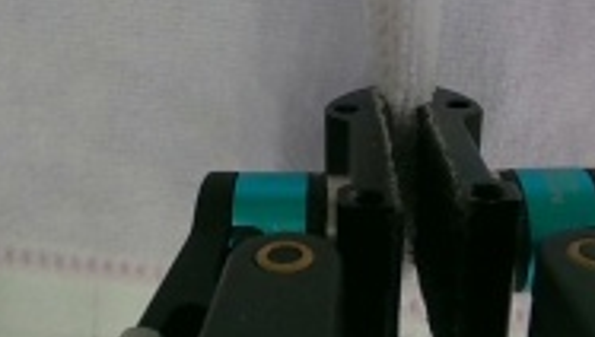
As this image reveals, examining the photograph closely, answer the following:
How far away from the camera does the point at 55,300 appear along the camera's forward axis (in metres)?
0.127

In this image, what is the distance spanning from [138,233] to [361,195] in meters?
0.057

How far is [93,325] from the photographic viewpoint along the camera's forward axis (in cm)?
12.8

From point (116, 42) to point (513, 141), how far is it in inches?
2.76

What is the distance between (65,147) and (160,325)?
56 millimetres

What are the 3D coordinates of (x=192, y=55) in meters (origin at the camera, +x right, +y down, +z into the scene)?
(-0.018, -0.019, 0.116)

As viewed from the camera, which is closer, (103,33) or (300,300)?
(300,300)

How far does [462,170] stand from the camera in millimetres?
82

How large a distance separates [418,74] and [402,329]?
0.051 m

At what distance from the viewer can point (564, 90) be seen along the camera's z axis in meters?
0.120

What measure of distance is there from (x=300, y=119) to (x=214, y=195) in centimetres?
2.8

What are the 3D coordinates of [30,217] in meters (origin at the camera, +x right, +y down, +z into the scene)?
(-0.046, 0.008, 0.122)

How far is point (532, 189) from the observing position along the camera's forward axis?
84mm

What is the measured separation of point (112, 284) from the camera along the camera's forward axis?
0.414ft

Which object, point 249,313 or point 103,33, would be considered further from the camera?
point 103,33

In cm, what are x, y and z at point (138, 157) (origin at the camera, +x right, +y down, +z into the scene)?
(-2.7, -0.2, 12.0)

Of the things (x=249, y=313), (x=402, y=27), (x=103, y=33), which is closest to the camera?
(x=249, y=313)

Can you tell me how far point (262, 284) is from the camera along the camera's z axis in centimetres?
6.9

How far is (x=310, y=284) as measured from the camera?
2.69 inches

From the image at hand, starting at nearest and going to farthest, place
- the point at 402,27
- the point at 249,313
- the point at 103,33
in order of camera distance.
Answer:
the point at 249,313 → the point at 402,27 → the point at 103,33

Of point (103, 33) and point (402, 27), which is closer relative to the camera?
point (402, 27)

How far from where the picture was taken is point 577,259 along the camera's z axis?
0.232 feet

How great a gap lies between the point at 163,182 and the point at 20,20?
3.6 centimetres
